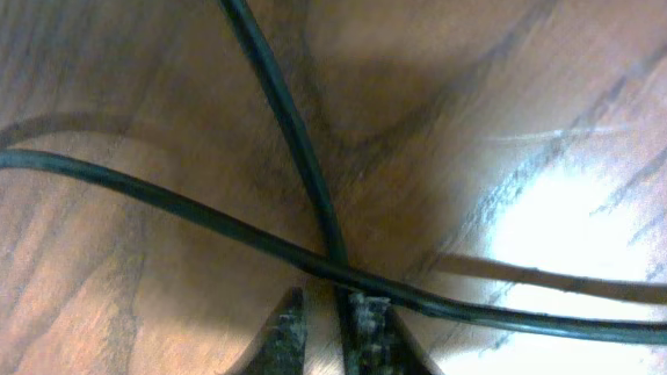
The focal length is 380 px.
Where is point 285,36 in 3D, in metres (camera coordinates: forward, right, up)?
(0.084, -0.011, 0.034)

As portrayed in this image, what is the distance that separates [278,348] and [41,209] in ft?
0.29

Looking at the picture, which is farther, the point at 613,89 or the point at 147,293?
the point at 147,293

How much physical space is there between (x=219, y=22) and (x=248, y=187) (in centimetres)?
3.9

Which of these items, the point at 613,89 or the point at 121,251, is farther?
the point at 121,251

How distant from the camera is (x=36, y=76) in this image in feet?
0.32

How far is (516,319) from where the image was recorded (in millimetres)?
89

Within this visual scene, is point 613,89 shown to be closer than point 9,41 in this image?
Yes

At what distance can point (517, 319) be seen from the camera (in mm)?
89

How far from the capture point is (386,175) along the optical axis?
87 millimetres

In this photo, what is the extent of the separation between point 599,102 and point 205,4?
8.7 centimetres

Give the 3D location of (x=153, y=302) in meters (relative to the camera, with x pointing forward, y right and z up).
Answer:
(0.109, -0.053, -0.034)

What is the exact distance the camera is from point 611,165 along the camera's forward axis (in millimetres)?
78

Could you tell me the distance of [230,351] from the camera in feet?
0.36

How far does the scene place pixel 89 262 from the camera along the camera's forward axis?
0.11 metres

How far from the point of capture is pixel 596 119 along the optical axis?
7.7cm

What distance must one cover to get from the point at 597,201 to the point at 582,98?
2.2cm

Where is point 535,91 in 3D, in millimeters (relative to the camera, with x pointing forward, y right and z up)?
(77, 41, 20)

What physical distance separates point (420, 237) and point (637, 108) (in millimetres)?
50

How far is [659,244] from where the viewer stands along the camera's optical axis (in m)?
0.08

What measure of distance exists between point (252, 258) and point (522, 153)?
69 millimetres
